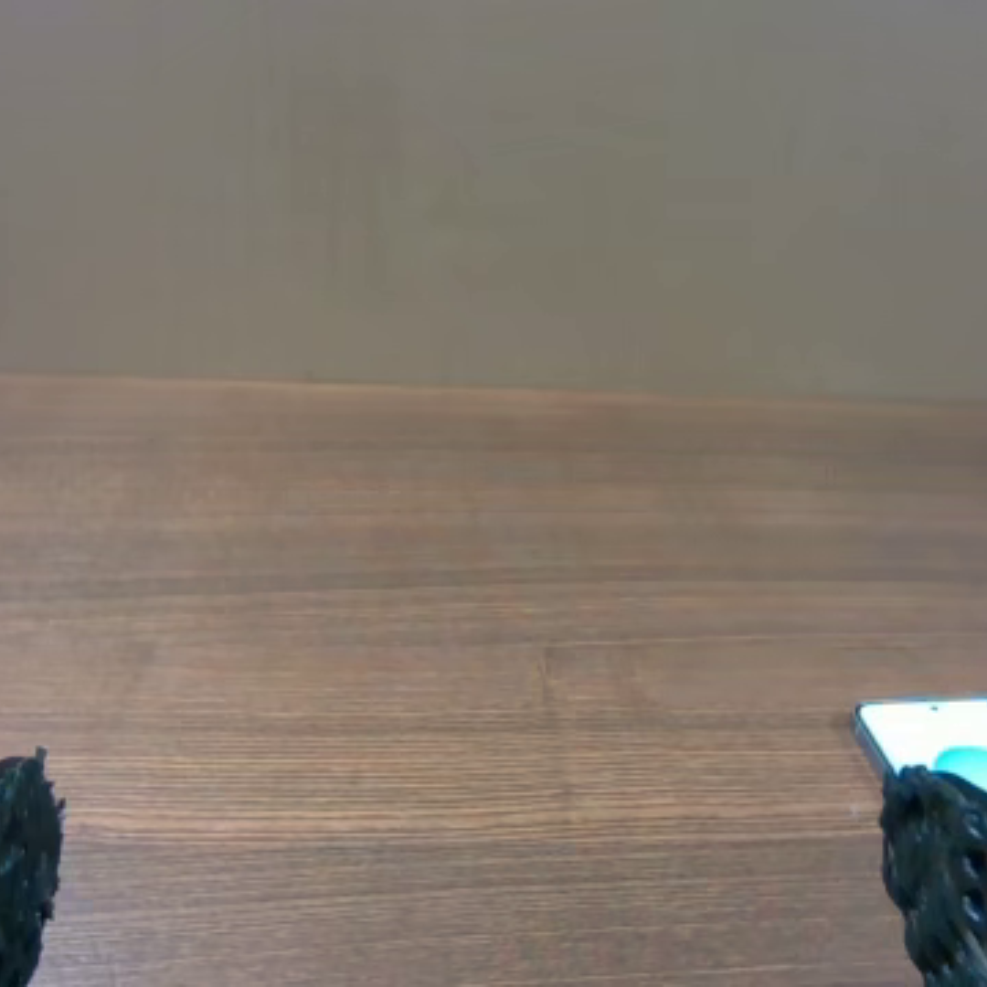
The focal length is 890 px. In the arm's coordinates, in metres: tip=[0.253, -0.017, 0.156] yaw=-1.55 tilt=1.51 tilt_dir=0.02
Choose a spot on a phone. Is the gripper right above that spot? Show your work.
Phone: at (960, 741)
Where the gripper would land: below the picture
Offset right in the picture ≈ 0.194 m
Offset up in the picture ≈ 0.185 m
Picture right, in the arm's axes = (cos(yaw), sin(yaw)) = (cos(-1.55), sin(-1.55)) = (0.021, -1.000)
Picture up, in the arm's axes = (-sin(yaw), cos(yaw)) = (1.000, 0.021)
Move = offset right × picture right + offset up × picture up = 0.194 × (0.021, -1.000) + 0.185 × (1.000, 0.021) = (0.189, -0.190) m
New position = tip + move = (0.253, -0.017) + (0.189, -0.190) = (0.442, -0.207) m
Distance to move = √(0.189² + (-0.190)²) = 0.268 m
Lined up (within 0.02 m)? 0.268 ≥ 0.02, so no
